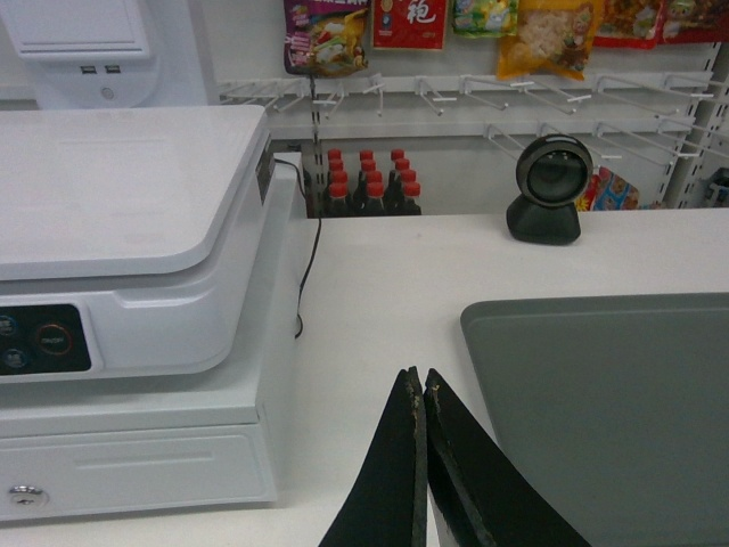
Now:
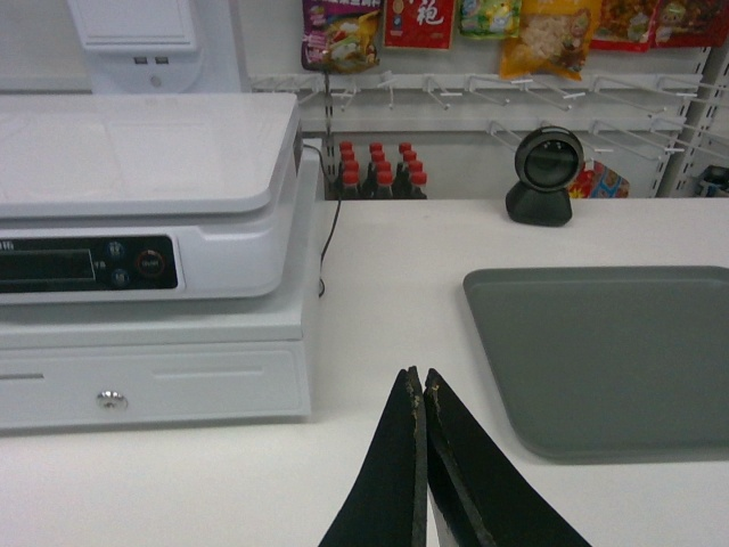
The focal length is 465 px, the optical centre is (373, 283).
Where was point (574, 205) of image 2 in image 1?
[582, 220]
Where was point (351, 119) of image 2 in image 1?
[339, 125]
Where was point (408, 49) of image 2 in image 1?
[398, 50]
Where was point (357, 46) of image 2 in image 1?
[343, 47]
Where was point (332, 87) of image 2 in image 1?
[318, 91]
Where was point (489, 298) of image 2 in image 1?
[490, 335]
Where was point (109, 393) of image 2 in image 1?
[24, 488]
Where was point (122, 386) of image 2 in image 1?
[39, 480]
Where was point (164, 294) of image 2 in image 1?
[76, 375]
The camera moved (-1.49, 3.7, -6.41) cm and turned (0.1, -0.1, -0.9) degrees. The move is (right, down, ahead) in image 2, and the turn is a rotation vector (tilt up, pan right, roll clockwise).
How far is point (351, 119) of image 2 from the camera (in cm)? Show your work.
In image 1: (339, 125)
Lens distortion: small
Without the rotation = (339, 125) rotated by (-0.1, 0.1, 0.9) degrees = (342, 125)
Parallax in x = 342 - 351 = -9 px, too small to triangulate
Depth ≈ 107.8 cm
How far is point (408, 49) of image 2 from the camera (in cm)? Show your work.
In image 1: (398, 50)
Lens distortion: small
Without the rotation = (398, 50) rotated by (-0.1, 0.1, 0.9) degrees = (402, 51)
Parallax in x = 402 - 408 = -6 px, too small to triangulate
Depth ≈ 100.3 cm
